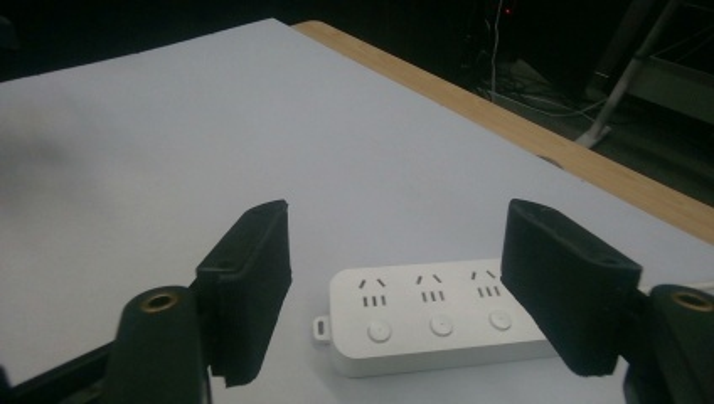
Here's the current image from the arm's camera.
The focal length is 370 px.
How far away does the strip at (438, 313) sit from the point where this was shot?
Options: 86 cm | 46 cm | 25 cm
25 cm
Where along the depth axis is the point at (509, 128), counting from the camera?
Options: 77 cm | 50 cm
50 cm
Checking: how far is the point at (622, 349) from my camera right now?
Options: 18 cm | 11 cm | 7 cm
7 cm
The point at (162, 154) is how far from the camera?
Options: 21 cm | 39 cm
39 cm
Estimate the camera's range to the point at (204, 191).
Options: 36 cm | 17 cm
36 cm
